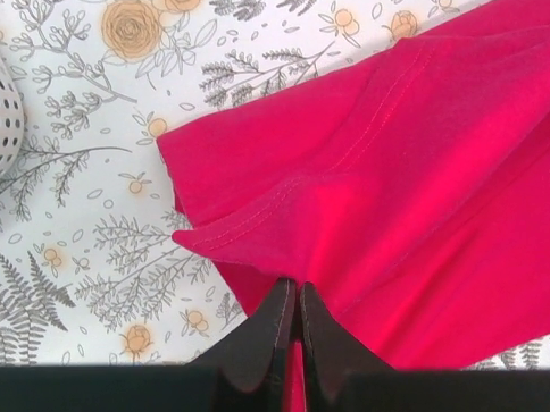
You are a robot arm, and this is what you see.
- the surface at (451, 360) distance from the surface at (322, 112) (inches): 7.2
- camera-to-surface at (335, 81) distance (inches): 10.9
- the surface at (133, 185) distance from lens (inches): 12.0
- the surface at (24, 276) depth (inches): 12.5
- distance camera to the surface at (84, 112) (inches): 12.0
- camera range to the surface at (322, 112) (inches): 10.8
